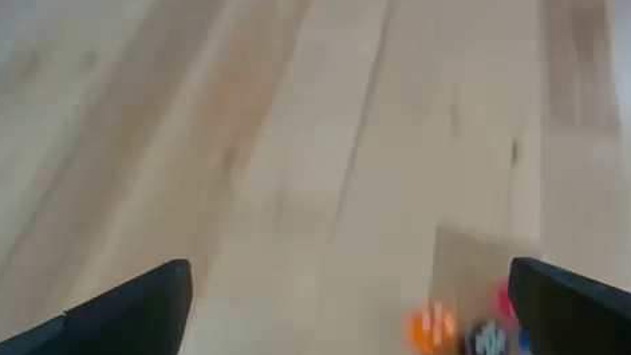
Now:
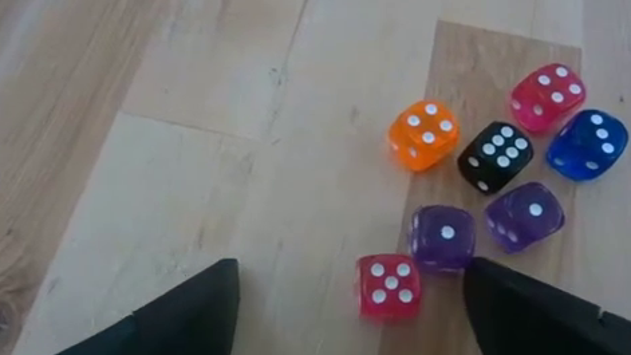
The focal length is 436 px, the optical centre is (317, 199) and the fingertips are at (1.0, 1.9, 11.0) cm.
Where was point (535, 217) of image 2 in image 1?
out of view
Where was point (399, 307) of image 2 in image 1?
out of view
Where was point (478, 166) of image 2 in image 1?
out of view
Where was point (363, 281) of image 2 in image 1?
out of view
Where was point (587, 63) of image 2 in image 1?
[546, 257]
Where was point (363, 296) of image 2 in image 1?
out of view
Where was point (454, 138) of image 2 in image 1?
[454, 329]
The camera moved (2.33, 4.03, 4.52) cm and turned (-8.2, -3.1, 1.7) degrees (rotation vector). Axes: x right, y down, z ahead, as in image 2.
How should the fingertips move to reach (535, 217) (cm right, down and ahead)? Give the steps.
Same point in image 1: out of view, so can't triangulate
Depth by eye ≈ 10.3 cm
Right of the camera = (x - centre x) · depth / focal length = (535 - 317) · 10.3 / 436 = 5.2 cm
Down from the camera = (y - centre y) · depth / focal length = (217 - 199) · 10.3 / 436 = 0.4 cm
Offset = (right, down, depth) - fingertips = (5.2, 0.4, 10.3) - (1.0, 1.9, 11.0) = (4.2, -1.5, -0.7) cm
Would closing now pinch that exact spot? maybe
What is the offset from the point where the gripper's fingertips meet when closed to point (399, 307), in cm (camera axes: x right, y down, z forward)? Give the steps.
Same point in image 1: out of view, so can't triangulate
Depth by eye ≈ 10.1 cm
Right of the camera = (x - centre x) · depth / focal length = (399 - 317) · 10.1 / 436 = 1.9 cm
Down from the camera = (y - centre y) · depth / focal length = (307 - 199) · 10.1 / 436 = 2.5 cm
Offset = (right, down, depth) - fingertips = (1.9, 2.5, 10.1) - (1.0, 1.9, 11.0) = (0.9, 0.6, -0.9) cm
Would closing now pinch that exact spot? yes
